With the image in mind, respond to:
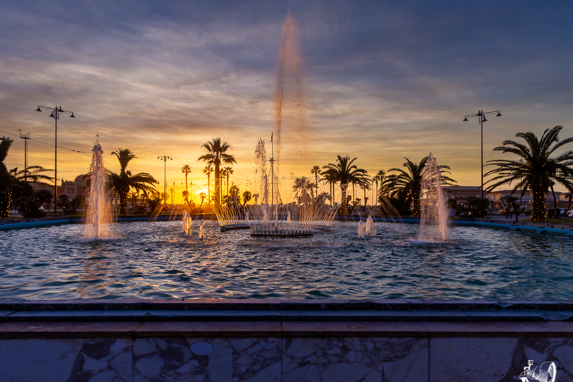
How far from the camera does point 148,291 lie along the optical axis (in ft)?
22.1

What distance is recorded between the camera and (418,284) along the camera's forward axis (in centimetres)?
778

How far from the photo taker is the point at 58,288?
6859 millimetres

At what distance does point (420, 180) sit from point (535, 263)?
27822 mm

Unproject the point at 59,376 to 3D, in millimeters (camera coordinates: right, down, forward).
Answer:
(-1749, 1431, 2632)

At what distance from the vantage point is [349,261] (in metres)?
10.8

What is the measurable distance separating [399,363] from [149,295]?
509 cm

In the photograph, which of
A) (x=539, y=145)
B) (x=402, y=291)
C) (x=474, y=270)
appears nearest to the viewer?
(x=402, y=291)

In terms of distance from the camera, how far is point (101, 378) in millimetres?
2649

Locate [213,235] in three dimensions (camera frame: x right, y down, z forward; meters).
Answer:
(-4.11, 2.51, 19.51)

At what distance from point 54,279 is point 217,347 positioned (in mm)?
6902

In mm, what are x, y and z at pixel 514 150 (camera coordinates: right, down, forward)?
(17160, -2985, 27098)

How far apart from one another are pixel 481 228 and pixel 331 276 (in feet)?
69.4

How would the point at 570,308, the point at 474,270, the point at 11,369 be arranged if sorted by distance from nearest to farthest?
the point at 11,369, the point at 570,308, the point at 474,270

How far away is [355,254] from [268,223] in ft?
56.3

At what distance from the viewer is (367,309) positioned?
361 cm

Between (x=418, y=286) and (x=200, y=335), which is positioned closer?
(x=200, y=335)

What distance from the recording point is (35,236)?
17.1 metres

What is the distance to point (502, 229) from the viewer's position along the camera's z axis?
2439 centimetres

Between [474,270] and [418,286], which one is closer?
[418,286]

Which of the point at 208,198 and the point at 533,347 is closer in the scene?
the point at 533,347

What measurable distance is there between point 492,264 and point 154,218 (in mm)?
31796

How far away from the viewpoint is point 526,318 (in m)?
3.26
